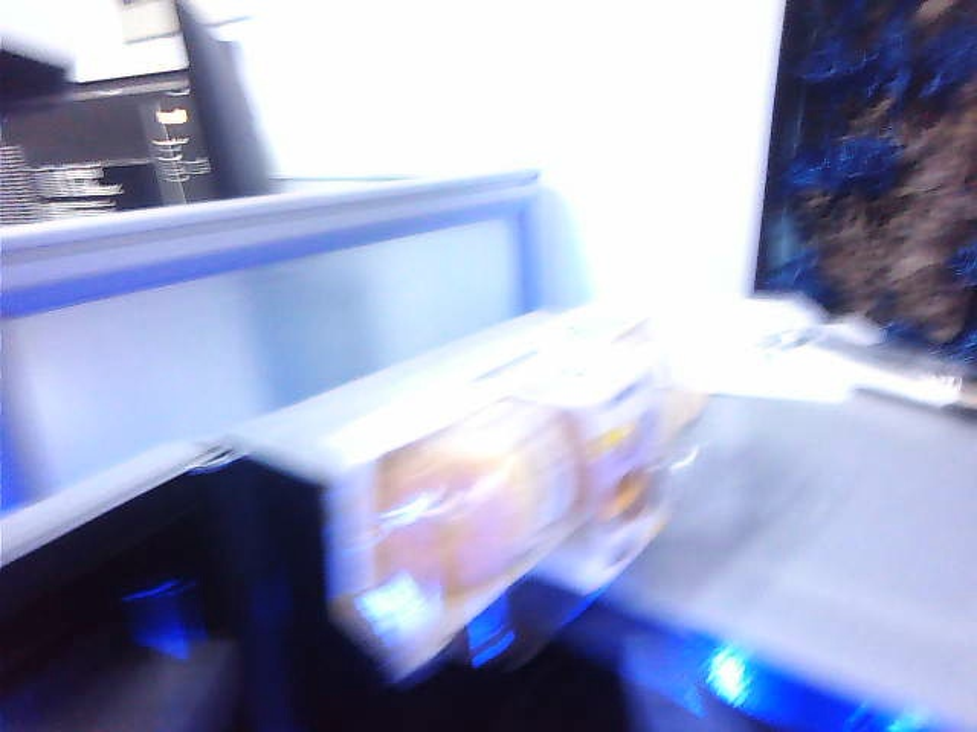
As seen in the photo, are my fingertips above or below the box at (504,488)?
below
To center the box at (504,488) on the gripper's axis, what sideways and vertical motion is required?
right by 0.9 cm and down by 4.7 cm
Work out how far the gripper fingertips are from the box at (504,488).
9.6 cm
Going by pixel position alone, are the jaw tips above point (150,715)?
yes
